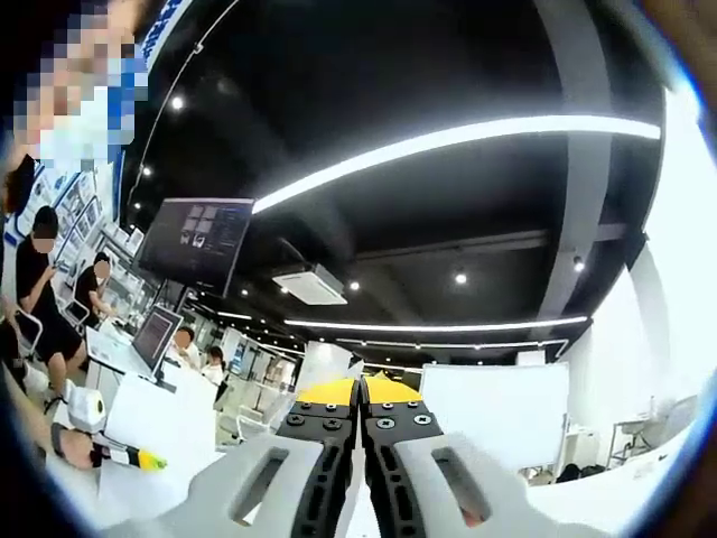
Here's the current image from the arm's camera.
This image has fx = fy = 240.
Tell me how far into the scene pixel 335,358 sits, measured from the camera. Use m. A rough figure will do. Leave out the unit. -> 5.3
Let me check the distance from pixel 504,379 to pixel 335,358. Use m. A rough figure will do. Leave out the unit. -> 4.8
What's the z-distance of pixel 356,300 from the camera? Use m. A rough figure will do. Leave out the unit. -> 4.4
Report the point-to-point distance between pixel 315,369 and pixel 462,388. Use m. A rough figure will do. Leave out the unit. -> 4.6
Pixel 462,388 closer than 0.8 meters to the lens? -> No.
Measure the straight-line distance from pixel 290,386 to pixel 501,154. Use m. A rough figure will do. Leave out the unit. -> 5.3
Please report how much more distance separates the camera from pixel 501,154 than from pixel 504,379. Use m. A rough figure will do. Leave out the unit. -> 0.7
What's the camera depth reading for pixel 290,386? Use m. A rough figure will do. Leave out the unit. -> 4.5
